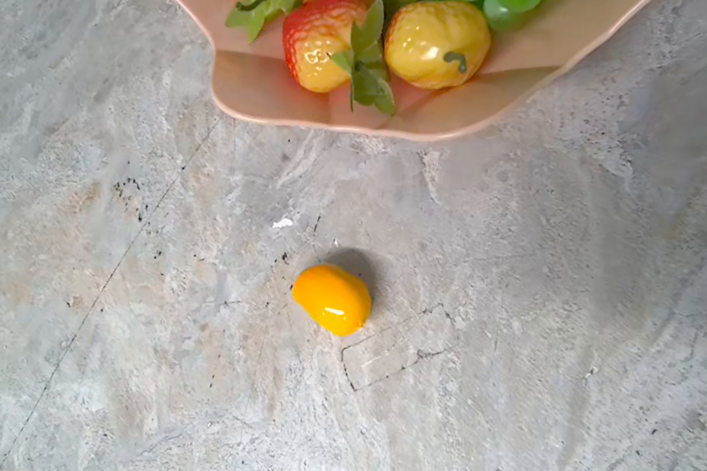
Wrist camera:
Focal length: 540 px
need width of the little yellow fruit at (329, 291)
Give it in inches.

about 1.4 inches

